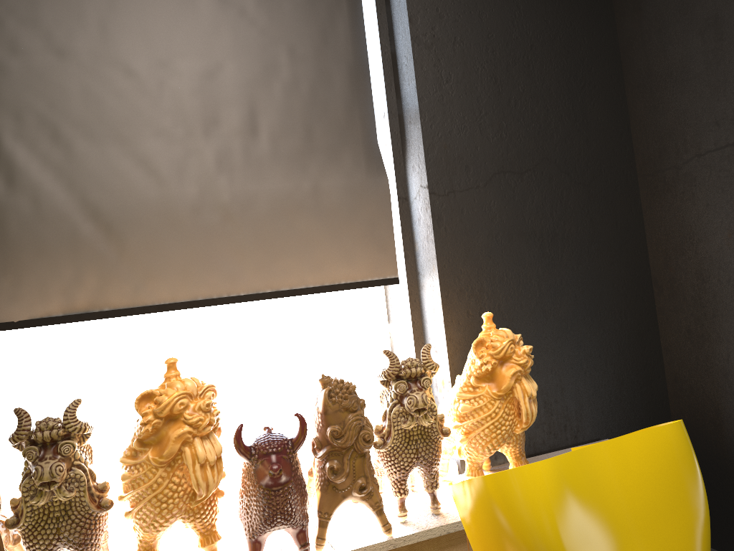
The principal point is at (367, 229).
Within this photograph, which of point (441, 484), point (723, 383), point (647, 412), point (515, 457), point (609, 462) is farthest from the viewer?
point (647, 412)

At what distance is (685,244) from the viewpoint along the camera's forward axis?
9.15 ft

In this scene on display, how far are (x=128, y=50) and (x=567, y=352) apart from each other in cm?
222

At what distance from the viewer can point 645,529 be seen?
154 centimetres

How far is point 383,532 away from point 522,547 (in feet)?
2.43

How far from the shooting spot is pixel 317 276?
8.72 ft

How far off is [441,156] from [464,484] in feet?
4.76

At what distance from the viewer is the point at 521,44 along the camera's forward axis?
2.87 meters

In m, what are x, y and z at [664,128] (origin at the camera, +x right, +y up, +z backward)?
(1.34, 0.46, -2.85)

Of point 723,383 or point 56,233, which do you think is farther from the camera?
point 723,383

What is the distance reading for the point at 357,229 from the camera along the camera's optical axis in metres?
2.74

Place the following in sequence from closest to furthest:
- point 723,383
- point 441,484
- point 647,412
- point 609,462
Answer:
point 609,462 < point 441,484 < point 723,383 < point 647,412

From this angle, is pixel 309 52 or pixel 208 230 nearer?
pixel 208 230

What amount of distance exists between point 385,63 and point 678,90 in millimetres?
1286

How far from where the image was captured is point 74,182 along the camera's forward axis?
236 cm

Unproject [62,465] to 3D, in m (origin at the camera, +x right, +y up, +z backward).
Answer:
(-0.80, -0.62, -1.67)

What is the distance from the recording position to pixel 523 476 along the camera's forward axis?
4.70ft

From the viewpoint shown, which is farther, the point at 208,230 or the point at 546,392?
the point at 546,392

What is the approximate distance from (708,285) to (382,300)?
1.42 meters

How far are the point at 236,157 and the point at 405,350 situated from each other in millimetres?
1132

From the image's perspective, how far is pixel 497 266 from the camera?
2.71m

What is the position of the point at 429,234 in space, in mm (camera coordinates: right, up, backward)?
(260, -23, -2659)

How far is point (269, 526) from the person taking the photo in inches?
72.7
